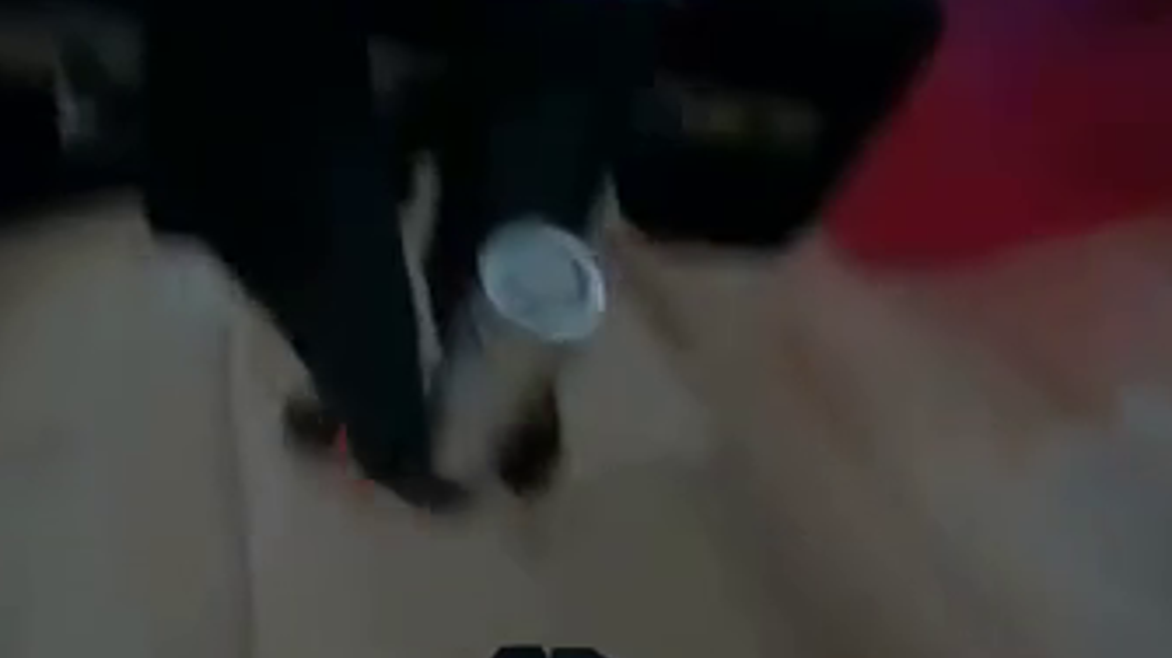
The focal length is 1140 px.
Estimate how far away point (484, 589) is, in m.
0.285
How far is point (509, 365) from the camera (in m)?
0.144
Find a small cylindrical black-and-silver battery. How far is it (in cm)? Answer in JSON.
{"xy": [526, 323], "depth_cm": 13.9}
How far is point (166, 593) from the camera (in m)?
0.305
